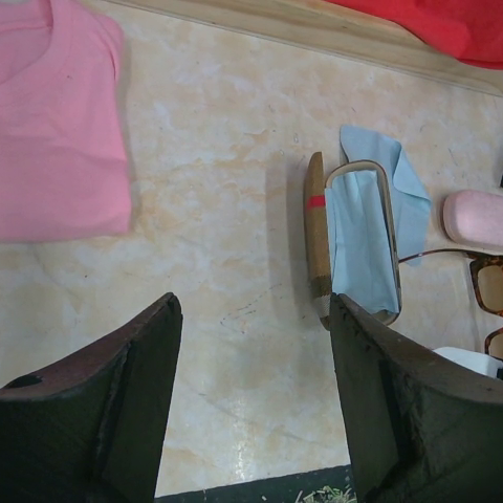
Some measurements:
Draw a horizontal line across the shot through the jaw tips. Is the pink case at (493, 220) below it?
No.
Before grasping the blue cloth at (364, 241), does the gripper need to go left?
no
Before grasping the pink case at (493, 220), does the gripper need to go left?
no
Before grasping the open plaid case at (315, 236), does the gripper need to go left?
no
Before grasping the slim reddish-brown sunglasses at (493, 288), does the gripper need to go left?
no
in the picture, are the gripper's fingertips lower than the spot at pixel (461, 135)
Yes.
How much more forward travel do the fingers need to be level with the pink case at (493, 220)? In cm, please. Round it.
Looks like 24 cm.
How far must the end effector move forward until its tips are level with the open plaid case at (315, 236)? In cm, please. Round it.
15 cm.
